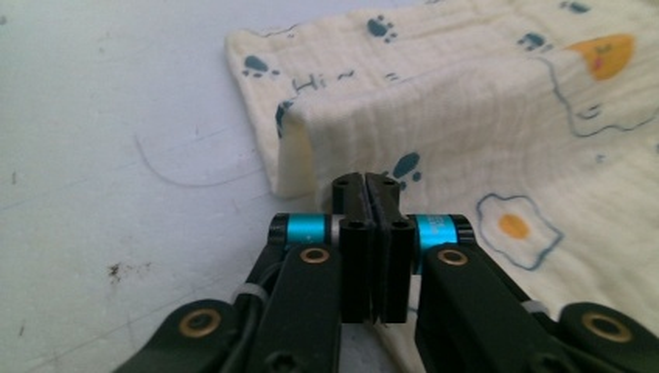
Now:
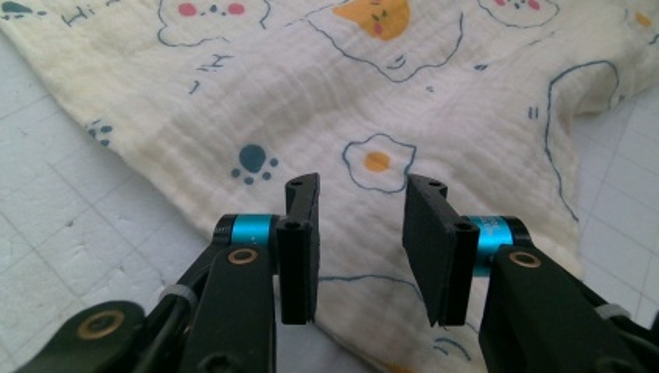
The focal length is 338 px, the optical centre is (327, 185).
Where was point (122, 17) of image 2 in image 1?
[348, 91]
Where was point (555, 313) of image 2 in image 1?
on the gripper
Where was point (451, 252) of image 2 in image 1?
on the gripper
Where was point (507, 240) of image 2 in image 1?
on the gripper
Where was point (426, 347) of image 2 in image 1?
out of view
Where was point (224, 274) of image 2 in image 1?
on the gripper
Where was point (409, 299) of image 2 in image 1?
out of view
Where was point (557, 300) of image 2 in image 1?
on the gripper
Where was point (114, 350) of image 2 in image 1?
on the gripper
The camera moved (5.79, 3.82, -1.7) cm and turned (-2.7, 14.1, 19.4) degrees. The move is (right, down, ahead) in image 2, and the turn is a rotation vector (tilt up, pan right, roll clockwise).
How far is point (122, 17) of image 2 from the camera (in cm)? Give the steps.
In image 1: (348, 91)
Lens distortion: small
With the camera's turn undone = (348, 91) rotated by (2.7, -14.1, -19.4) degrees = (228, 84)
Parallax in x = 228 - 122 = 106 px
Pixels from centre = 228 - 327 = -99 px
Depth = (focal length * move right - pixels from centre * move ahead) / parallax = (338 * 5.79 - (-99) * (-1.7)) / 106 = (1957.02 - 168.3) / 106 = 1788.72 / 106 = 16.9 cm
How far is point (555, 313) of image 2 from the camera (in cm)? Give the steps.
In image 1: it moves with the camera, so can't triangulate
Depth ~ 5.5 cm
